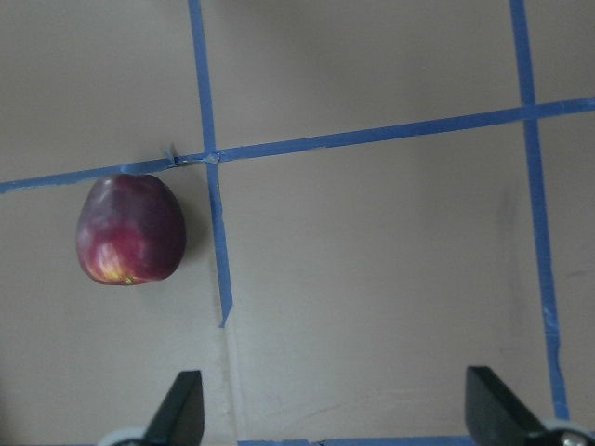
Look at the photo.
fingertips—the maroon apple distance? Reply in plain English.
Approximately 0.198 m.
